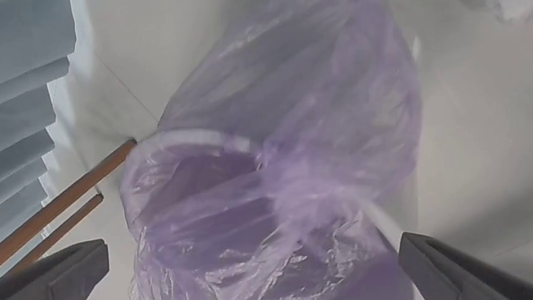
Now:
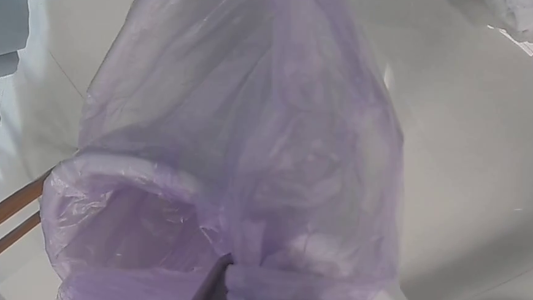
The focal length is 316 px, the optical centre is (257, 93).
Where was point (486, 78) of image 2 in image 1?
[486, 58]
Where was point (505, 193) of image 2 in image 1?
[511, 162]
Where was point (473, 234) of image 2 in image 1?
[484, 199]
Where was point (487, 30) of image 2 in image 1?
[481, 14]
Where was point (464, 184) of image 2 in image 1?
[472, 154]
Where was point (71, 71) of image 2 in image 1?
[117, 69]
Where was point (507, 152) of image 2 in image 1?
[510, 125]
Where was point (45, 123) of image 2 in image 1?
[96, 115]
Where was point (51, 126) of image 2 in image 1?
[102, 118]
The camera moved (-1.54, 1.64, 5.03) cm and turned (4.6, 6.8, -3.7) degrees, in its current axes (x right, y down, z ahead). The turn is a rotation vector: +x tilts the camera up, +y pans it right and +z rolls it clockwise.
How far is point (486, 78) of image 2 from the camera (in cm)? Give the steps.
In image 1: (486, 58)
Lens distortion: too large to triangulate
Depth ≈ 26.4 cm
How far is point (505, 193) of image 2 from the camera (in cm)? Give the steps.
In image 1: (511, 162)
Lens distortion: too large to triangulate
Depth ≈ 28.4 cm
